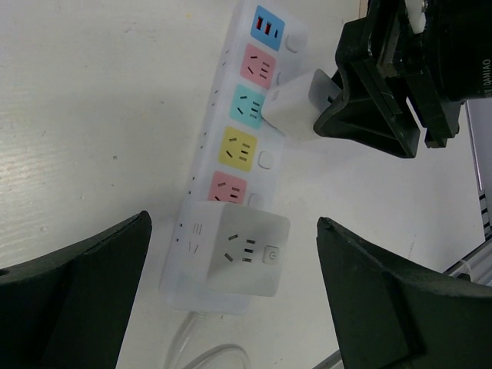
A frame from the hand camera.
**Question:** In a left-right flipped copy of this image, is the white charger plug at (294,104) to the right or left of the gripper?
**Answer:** left

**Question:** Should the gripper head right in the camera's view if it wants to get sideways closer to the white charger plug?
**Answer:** yes

